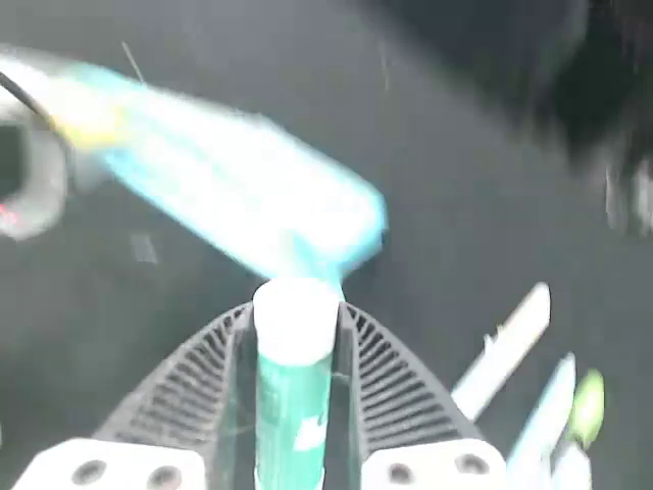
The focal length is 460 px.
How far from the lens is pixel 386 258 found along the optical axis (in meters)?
0.35

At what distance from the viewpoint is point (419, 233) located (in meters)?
0.37

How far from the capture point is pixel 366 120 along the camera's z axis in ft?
1.36

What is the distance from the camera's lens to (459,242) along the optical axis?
1.225 feet

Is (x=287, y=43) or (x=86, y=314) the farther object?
(x=287, y=43)

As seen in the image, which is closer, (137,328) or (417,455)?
(417,455)

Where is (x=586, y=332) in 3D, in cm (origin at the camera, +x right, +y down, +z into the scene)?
(20.5, 7.1, 35.7)

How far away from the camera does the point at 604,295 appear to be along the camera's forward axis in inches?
14.76

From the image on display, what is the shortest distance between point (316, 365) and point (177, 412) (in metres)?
0.04

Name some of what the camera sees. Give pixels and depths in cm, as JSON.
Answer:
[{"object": "white cap", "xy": [291, 358], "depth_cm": 11.7}]

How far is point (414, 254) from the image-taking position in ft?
1.18

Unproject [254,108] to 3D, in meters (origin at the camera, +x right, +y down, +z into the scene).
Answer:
(-0.056, -0.113, 0.396)

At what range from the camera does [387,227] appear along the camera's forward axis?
1.205 feet

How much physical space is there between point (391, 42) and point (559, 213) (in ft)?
0.76

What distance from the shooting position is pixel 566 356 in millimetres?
344

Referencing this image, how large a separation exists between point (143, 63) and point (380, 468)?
40.5 cm

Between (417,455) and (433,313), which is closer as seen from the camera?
(417,455)

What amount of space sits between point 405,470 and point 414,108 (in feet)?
1.30
